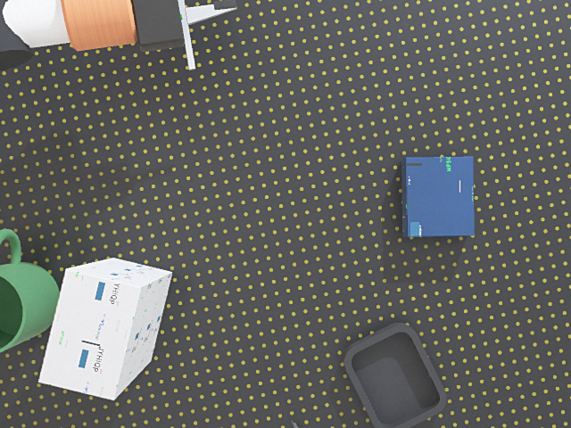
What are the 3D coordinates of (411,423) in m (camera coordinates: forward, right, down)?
(0.806, 0.133, 0.221)

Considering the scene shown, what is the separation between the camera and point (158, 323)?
81.1cm

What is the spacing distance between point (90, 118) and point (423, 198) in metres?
0.365

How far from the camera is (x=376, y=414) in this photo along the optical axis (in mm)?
822

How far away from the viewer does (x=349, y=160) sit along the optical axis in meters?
0.827

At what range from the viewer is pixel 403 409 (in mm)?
822

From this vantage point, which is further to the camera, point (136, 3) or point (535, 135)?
point (535, 135)

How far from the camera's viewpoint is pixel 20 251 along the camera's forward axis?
801mm

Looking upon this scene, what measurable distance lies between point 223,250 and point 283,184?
9.6 centimetres

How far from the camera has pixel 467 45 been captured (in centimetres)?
82.7

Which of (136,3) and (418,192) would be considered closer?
(136,3)

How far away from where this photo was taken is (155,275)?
753 mm

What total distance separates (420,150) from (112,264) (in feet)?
1.131

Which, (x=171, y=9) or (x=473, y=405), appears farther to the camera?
(x=473, y=405)

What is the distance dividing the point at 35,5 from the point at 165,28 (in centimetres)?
11.5

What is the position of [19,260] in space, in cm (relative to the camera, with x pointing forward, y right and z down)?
(79.8, -27.7, 4.9)

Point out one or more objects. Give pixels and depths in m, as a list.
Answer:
- box (104, 326): 0.646 m

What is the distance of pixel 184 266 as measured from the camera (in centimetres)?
82.6
